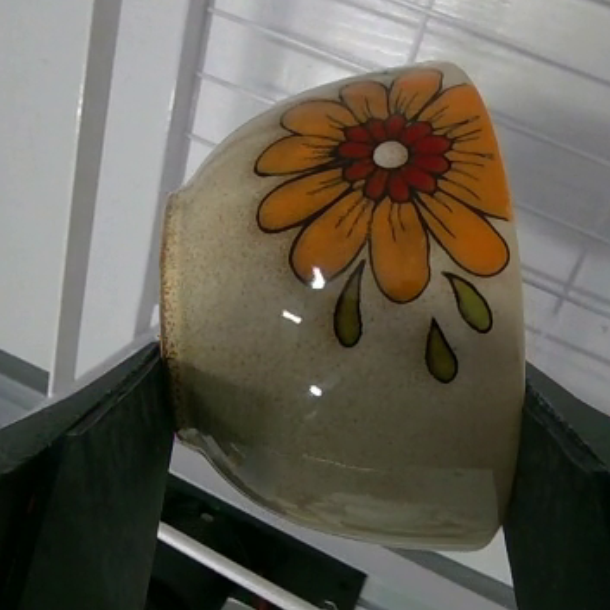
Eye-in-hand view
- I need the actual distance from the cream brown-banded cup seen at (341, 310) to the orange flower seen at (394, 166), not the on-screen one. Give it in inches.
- roughly 1.1 in
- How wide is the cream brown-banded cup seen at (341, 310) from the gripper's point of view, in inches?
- roughly 2.5 in
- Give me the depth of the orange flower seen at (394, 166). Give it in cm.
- roughly 12.1 cm
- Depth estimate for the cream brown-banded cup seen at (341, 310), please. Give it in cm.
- roughly 11.3 cm
